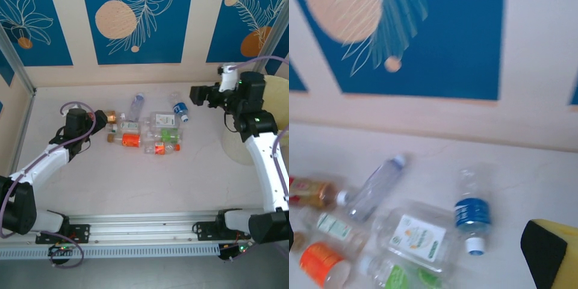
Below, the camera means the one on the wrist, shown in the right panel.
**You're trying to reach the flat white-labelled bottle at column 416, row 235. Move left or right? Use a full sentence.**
To grasp the flat white-labelled bottle at column 416, row 235, the jaws have to slide right.

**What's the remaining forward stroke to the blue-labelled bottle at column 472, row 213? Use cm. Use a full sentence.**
The fingertips would draw even with the blue-labelled bottle at column 472, row 213 after a forward move of 24.6 cm.

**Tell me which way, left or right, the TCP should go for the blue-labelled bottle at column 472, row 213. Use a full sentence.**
In the photo, the blue-labelled bottle at column 472, row 213 is found to the right of the gripper.

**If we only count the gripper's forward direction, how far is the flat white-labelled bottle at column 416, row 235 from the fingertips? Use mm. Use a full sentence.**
Along the tool axis, the flat white-labelled bottle at column 416, row 235 sits beyond the tool tip by 234 mm.

